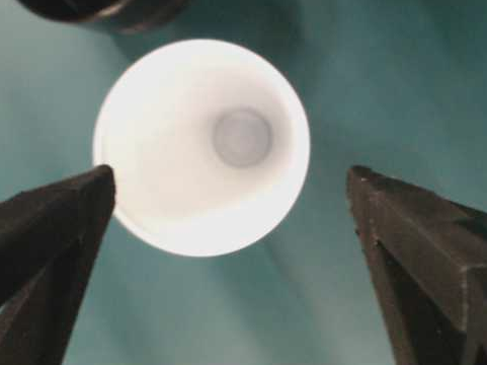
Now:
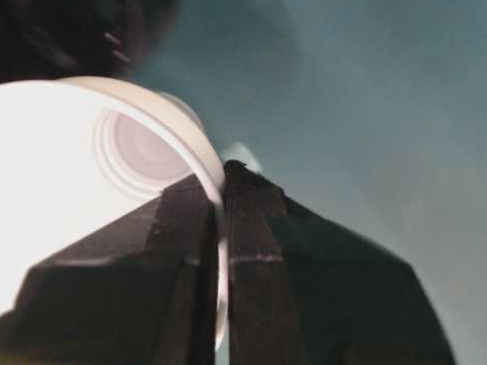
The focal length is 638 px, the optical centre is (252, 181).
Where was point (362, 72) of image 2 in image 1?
[354, 47]
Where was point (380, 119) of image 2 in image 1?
[367, 98]
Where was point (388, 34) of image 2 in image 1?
[383, 11]
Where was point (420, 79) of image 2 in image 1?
[412, 60]
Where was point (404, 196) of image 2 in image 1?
hidden
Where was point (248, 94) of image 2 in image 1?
hidden
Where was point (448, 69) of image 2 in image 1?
[441, 52]
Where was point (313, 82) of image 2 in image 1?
[303, 53]
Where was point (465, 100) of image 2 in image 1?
[456, 87]
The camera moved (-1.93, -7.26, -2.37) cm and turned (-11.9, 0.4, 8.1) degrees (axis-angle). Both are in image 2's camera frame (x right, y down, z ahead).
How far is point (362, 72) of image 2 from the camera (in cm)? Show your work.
Same point in image 1: (354, 47)
Lens distortion: small
Without the rotation = (354, 47) rotated by (11.9, -0.4, -8.1) degrees = (325, -113)
Shift in y = -113 − 72 = -185 px
Pixels from centre = -113 − 181 = -294 px
Depth = (focal length × move down − pixels from centre × move ahead) ÷ shift = (638 × (-7.26) − (-294) × (-2.37)) ÷ (-185) = (-4631.88 − 696.78) ÷ (-185) = -5328.66 ÷ (-185) = 28.8 cm
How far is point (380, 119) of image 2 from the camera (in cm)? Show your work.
Same point in image 1: (367, 98)
Lens distortion: small
Without the rotation = (367, 98) rotated by (11.9, -0.4, -8.1) degrees = (345, -58)
Shift in y = -58 − 119 = -177 px
Pixels from centre = -58 − 181 = -239 px
Depth = (focal length × move down − pixels from centre × move ahead) ÷ shift = (638 × (-7.26) − (-239) × (-2.37)) ÷ (-177) = (-4631.88 − 566.43) ÷ (-177) = -5198.31 ÷ (-177) = 29.4 cm
